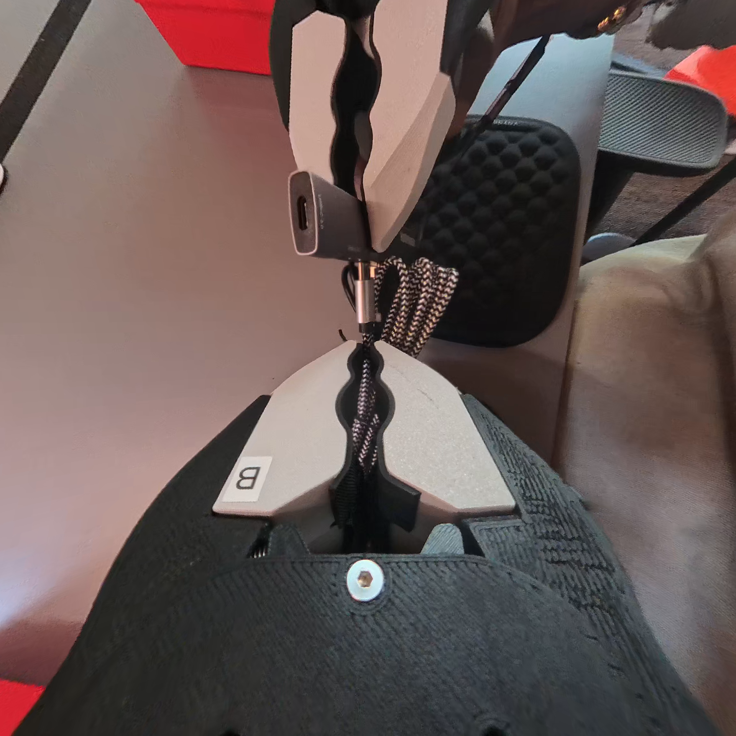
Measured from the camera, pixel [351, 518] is 19 centimetres away.
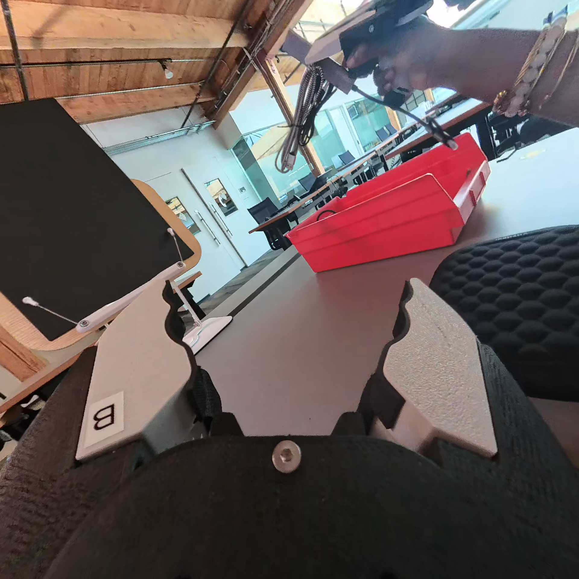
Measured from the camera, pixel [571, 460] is 11 centimetres away.
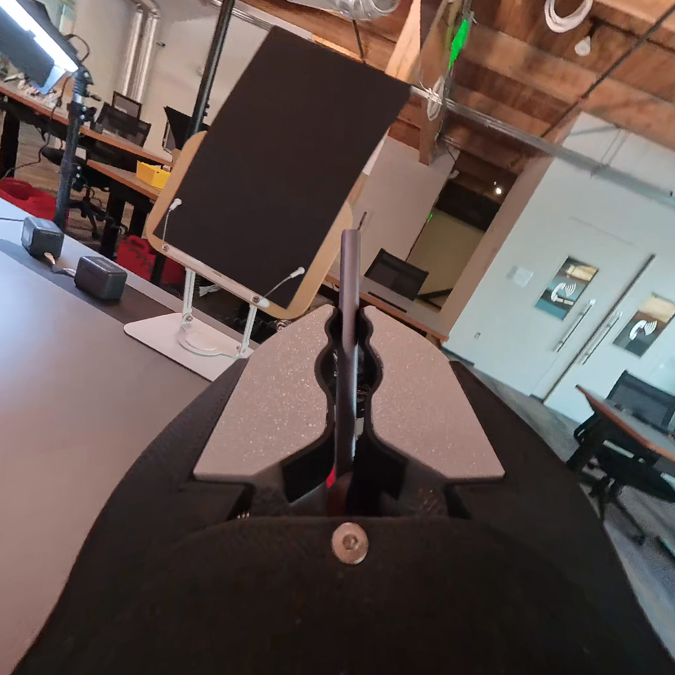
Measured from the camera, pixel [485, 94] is 419 centimetres away.
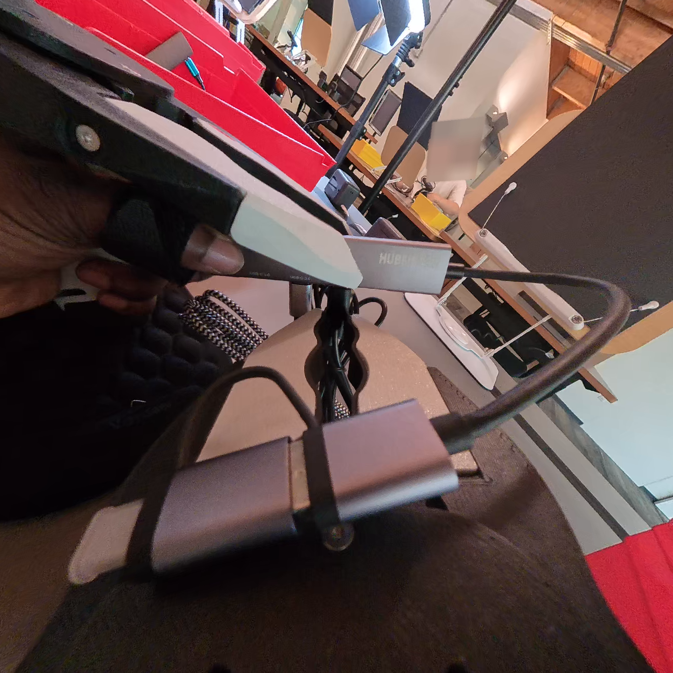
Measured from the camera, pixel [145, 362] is 14 centimetres away.
